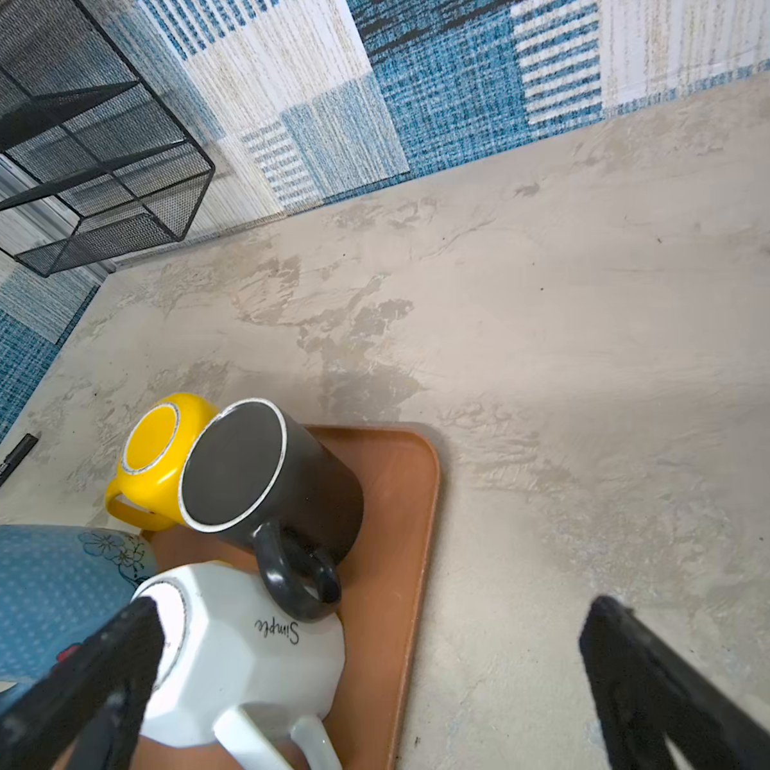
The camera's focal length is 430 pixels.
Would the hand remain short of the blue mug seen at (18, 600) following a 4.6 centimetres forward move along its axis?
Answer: Yes.
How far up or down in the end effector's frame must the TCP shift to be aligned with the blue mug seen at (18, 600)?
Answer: Down 11.8 centimetres.
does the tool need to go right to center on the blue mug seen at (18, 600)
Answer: No.
